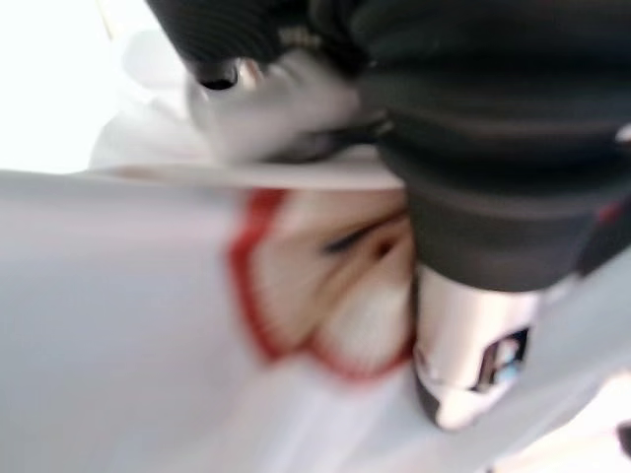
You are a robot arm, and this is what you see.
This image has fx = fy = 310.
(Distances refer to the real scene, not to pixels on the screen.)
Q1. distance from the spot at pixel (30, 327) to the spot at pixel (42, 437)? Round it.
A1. Around 4 cm.

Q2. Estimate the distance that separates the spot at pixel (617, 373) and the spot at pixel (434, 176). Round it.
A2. approx 16 cm

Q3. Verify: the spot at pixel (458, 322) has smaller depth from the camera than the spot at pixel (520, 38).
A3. no

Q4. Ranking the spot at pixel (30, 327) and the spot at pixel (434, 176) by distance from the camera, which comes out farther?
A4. It would be the spot at pixel (30, 327).

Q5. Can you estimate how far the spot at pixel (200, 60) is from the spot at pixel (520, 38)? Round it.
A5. Roughly 8 cm in a straight line.

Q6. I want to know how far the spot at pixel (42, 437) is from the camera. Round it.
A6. 10 cm, roughly.

